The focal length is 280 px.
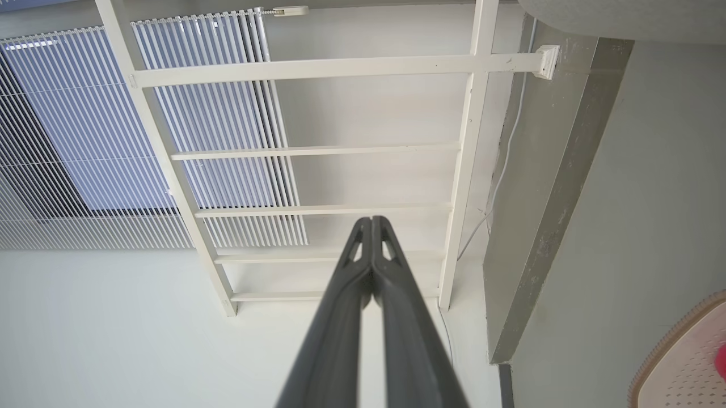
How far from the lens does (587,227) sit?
0.629 m

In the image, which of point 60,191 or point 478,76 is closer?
point 478,76

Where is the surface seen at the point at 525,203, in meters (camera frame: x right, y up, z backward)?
(0.456, -0.001, -0.770)

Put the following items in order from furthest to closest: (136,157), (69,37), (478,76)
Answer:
(136,157) > (69,37) > (478,76)

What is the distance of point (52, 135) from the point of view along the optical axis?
1009 mm

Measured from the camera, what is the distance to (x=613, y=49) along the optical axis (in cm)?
49.1

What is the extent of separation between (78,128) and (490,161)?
5.025 ft

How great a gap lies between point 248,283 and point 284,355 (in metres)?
0.310

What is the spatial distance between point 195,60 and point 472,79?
80.2 cm

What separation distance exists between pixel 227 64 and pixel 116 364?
4.162 feet

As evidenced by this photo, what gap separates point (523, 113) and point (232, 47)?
2.841 feet

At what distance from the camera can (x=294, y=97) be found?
93.2 centimetres

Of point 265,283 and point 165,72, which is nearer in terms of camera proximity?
point 165,72

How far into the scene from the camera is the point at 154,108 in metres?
0.712

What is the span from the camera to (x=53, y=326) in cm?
114.2

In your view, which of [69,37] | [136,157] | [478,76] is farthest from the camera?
[136,157]

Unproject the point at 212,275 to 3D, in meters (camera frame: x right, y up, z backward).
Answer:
(-0.547, -0.264, -1.012)

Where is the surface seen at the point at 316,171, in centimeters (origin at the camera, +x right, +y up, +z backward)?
(-17.7, 12.1, -107.1)

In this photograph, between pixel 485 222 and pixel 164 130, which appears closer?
pixel 164 130

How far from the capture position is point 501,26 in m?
0.792

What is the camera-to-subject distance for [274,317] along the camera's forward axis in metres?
1.105

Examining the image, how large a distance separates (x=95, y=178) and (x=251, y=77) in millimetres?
967

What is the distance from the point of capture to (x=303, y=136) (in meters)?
1.002
